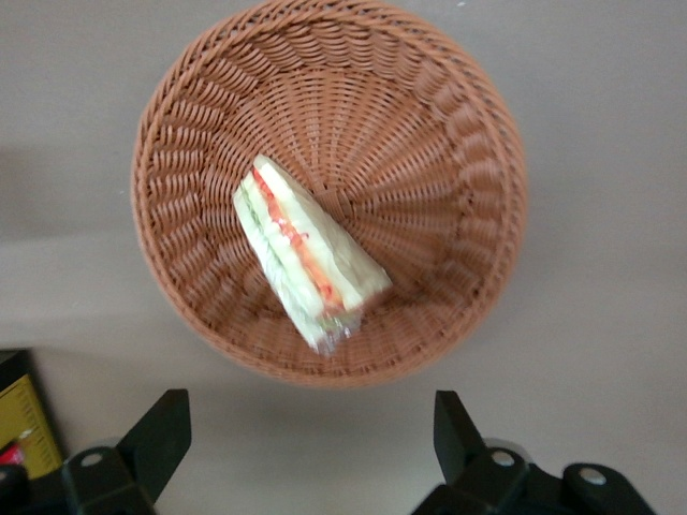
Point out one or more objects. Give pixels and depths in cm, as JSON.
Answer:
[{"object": "triangular white-bread sandwich", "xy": [309, 256], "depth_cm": 27.3}, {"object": "round reddish-brown wicker basket", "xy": [451, 141], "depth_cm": 32.0}]

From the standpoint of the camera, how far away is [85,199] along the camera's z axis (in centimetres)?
37.0

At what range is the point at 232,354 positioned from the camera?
1.147 feet

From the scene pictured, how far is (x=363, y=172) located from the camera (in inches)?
13.40

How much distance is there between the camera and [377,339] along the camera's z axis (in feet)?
1.177

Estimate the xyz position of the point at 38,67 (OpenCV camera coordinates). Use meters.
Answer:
(-0.250, -0.159, 0.337)

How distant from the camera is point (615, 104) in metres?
0.319

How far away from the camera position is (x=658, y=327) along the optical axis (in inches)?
14.75

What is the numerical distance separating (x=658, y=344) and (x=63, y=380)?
587 millimetres

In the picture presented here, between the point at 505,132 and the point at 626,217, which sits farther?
the point at 626,217

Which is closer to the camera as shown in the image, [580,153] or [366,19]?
[366,19]

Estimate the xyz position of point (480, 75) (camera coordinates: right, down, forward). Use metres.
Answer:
(0.087, -0.123, 0.271)

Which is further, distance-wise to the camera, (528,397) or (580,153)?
(528,397)

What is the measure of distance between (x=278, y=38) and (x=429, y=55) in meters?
0.105

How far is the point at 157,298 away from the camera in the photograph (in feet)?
1.301

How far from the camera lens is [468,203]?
327 millimetres

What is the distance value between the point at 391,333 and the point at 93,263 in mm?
284

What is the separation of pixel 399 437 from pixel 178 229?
29.8 centimetres
